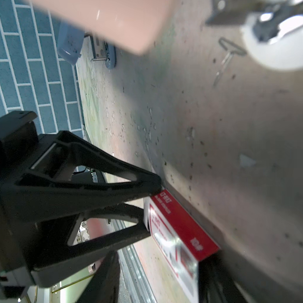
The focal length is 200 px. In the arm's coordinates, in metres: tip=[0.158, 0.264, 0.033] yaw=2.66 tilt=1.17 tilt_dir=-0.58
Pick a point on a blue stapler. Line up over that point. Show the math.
Blue stapler: pixel (105, 49)
Spot straight below the gripper: (196, 242)
Offset right in the picture ~ -0.136 m
Offset up in the picture ~ 0.091 m
Picture right, in the arm's axes = (cos(yaw), sin(yaw)) = (cos(2.66), sin(2.66)) = (-0.886, 0.463)
Picture up, in the arm's axes = (-sin(yaw), cos(yaw)) = (-0.463, -0.886)
Move = offset right * picture right + offset up * picture up = -0.136 * (-0.886, 0.463) + 0.091 * (-0.463, -0.886) = (0.078, -0.144) m
Goal = tip + move = (0.158, 0.264) + (0.078, -0.144) = (0.236, 0.120) m
Distance to move = sqrt(0.078**2 + (-0.144)**2) = 0.164 m
Lined up before the move (within 0.02 m)? 0.164 >= 0.02, so no
